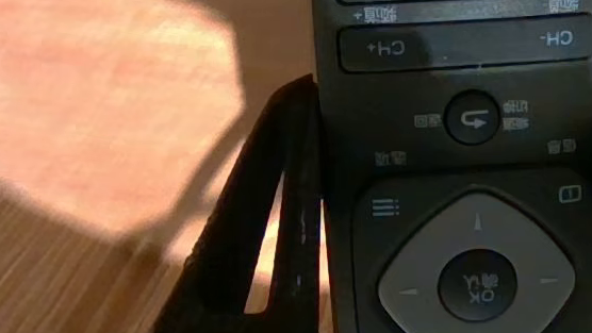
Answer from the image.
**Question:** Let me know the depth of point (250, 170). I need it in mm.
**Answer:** Estimated at 96 mm.

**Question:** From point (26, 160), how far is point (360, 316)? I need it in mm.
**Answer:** It's about 145 mm.

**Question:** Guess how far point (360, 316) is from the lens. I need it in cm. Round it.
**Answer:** Approximately 11 cm.

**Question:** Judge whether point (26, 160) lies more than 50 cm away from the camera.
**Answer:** No

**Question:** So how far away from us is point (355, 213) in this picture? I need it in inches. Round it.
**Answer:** It's roughly 4 in from the lens.

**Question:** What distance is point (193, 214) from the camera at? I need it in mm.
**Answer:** 217 mm.

